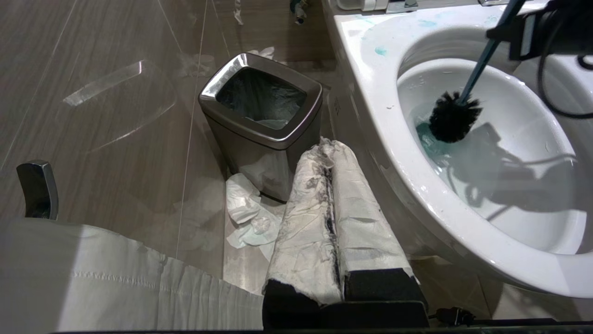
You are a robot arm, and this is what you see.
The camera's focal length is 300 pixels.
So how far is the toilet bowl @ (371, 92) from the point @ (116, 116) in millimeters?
330 mm
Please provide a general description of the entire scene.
The photograph shows a bathroom with a white toilet on the right, into which a dark-bristled brush extends. A metallic bin stands beside the toilet, with crumpled white paper on the floor near it. Two gripper fingers wrapped in worn white material extend from the bottom of the view.
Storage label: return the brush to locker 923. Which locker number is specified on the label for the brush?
Locker 923.
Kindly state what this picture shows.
The picture shows a robotic gripper in a bathroom, near a metallic bin and a white toilet with a brush inside it.
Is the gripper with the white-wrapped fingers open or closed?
The gripper appears to be closed, with its fingers close together.
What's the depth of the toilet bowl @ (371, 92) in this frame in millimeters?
Its depth is about 446 mm.
